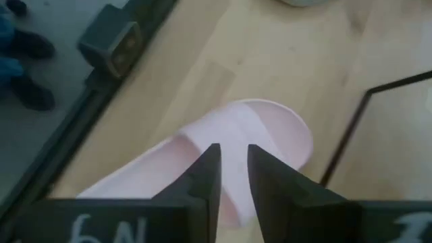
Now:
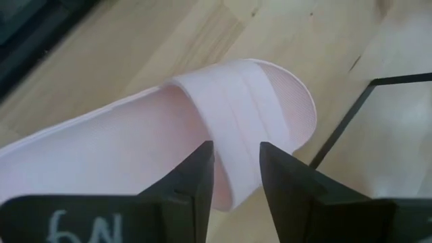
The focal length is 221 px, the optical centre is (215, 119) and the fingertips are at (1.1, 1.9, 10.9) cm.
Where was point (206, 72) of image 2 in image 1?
[204, 120]
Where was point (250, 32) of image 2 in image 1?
[240, 77]
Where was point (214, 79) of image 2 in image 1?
[211, 125]
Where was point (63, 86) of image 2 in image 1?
[105, 148]
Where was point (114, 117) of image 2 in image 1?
[143, 165]
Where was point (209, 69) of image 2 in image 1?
[207, 116]
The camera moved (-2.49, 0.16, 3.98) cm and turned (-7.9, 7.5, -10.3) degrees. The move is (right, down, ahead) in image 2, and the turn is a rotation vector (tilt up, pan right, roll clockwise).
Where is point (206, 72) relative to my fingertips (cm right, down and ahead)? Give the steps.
Match in image 1: (204, 120)
Lens distortion: small
With the camera's turn undone = (204, 120) rotated by (7.9, -7.5, 10.3) degrees = (177, 85)
Disparity in x = 177 - 206 = -29 px
Pixels from centre = 177 - 215 = -38 px
Depth = (focal length * move right - pixels from centre * move ahead) / disparity = (221 * (-2.49) - (-38) * 3.98) / (-29) = (-550.29 - (-151.24)) / (-29) = -399.05 / (-29) = 13.8 cm
Right of the camera = (x - centre x) * depth / focal length = (206 - 215) * 13.8 / 221 = -0.6 cm
Down from the camera = (y - centre y) * depth / focal length = (72 - 119) * 13.8 / 221 = -2.9 cm
From the fingertips = (right, down, depth) - fingertips = (-0.6, -2.9, 13.8) - (1.1, 1.9, 10.9) = (-1.7, -4.8, 2.9) cm
Is that point where the fingertips would close? no
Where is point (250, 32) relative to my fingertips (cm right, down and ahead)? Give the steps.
Match in image 1: (240, 77)
Lens distortion: small
With the camera's turn undone = (240, 77) rotated by (7.9, -7.5, 10.3) degrees = (222, 48)
Disparity in x = 222 - 250 = -28 px
Pixels from centre = 222 - 215 = 7 px
Depth = (focal length * move right - pixels from centre * move ahead) / disparity = (221 * (-2.49) - 7 * 3.98) / (-28) = (-550.29 - 27.86) / (-28) = -578.15 / (-28) = 20.6 cm
Right of the camera = (x - centre x) * depth / focal length = (250 - 215) * 20.6 / 221 = 3.3 cm
Down from the camera = (y - centre y) * depth / focal length = (32 - 119) * 20.6 / 221 = -8.1 cm
From the fingertips = (right, down, depth) - fingertips = (3.3, -8.1, 20.6) - (1.1, 1.9, 10.9) = (2.2, -10.0, 9.7) cm
Is that point where the fingertips would close? no
